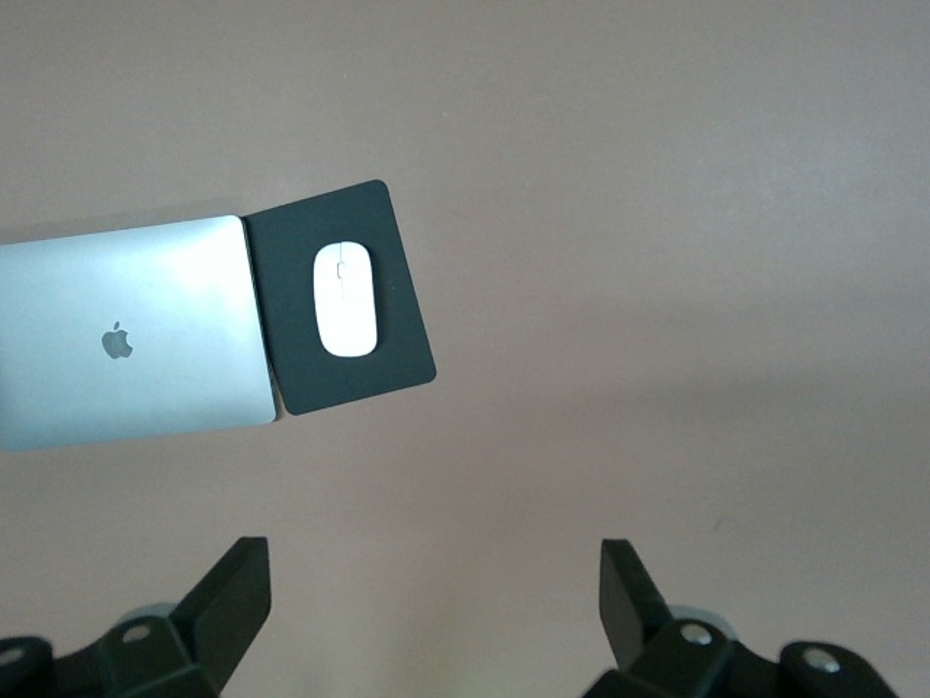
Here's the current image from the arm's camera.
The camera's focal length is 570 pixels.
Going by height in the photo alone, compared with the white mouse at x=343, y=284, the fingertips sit lower.
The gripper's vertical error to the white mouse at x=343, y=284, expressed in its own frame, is 97 millimeters up.
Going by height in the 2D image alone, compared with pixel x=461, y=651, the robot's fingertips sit higher.
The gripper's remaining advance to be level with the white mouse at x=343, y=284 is 392 millimeters.
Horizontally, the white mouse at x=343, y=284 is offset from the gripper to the left.
